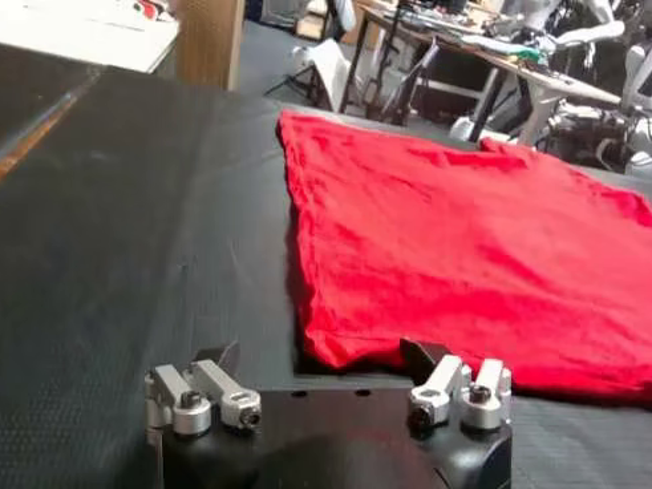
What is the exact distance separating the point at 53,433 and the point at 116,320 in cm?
6.9

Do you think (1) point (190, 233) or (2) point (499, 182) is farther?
(2) point (499, 182)

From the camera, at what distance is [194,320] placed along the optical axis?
0.827 ft

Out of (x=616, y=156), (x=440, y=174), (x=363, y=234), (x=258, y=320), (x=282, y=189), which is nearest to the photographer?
(x=258, y=320)

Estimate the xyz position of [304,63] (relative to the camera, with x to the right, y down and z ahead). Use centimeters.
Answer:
(-18.3, -152.5, 366.6)

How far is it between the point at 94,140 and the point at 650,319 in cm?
51.6

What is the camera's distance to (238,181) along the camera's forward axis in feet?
1.319

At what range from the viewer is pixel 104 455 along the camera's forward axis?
0.178 meters

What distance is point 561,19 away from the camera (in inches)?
104.80

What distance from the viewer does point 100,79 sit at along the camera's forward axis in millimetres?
525

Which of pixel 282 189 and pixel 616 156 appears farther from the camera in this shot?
pixel 616 156

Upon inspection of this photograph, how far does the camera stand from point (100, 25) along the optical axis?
747 mm

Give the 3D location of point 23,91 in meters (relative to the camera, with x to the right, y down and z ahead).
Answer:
(-0.321, -0.162, 0.443)

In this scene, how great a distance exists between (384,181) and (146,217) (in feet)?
0.828

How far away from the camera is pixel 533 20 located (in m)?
2.691

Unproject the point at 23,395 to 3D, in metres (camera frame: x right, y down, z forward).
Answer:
(-0.136, 0.068, 0.188)

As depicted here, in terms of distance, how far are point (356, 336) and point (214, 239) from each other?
0.128 meters

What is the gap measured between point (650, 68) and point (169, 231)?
225.5cm

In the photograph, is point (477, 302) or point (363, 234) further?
point (363, 234)

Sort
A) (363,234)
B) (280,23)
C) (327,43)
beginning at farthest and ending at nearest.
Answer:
(280,23)
(327,43)
(363,234)

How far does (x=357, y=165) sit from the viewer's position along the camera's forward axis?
492mm

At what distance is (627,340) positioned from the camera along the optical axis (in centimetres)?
33.8

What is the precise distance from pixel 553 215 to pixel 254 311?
39.4 cm
